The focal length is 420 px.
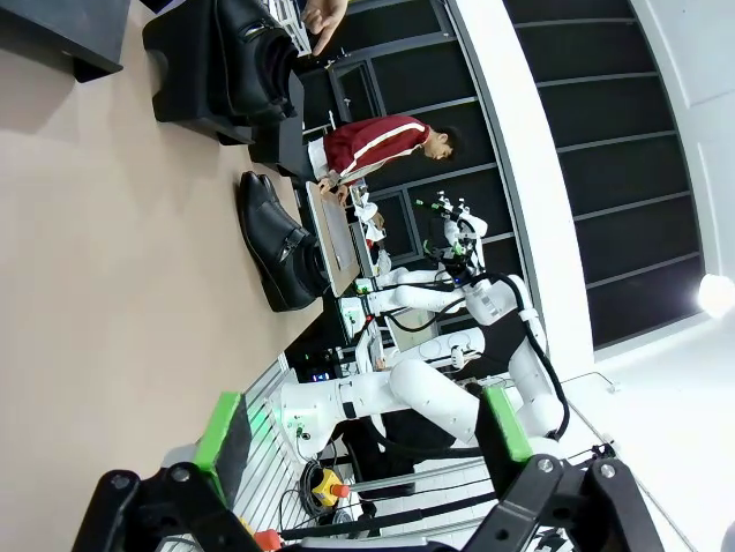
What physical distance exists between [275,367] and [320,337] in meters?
1.082

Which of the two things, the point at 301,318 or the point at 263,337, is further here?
the point at 301,318

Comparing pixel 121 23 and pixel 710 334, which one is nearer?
pixel 121 23

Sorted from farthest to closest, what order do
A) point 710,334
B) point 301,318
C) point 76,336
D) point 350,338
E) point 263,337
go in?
point 710,334 → point 350,338 → point 301,318 → point 263,337 → point 76,336

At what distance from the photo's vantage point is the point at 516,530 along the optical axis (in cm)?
7.6

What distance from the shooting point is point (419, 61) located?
451.0 cm

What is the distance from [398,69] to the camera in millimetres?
4554

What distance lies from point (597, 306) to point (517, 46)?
309.7cm

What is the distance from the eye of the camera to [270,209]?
2.442 feet

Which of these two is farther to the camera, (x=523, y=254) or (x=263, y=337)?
(x=523, y=254)

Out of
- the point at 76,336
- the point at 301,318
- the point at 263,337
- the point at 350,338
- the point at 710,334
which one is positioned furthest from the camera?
the point at 710,334

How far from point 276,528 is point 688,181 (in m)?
5.442

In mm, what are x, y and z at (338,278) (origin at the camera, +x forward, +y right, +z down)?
(2265, -157, 16)

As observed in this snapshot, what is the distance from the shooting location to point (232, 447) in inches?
4.63

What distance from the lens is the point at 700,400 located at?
2.893 meters

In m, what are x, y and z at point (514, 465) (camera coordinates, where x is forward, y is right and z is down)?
(0.103, 0.041, 0.053)

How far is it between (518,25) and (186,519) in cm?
521.4

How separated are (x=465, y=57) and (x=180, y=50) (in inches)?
187.79

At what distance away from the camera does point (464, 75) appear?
4.452 m

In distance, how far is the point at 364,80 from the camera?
463.1 centimetres

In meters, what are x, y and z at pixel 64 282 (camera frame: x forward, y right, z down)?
(0.276, -0.246, 0.004)

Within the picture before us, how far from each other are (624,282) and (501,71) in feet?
9.108

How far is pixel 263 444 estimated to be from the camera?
857mm
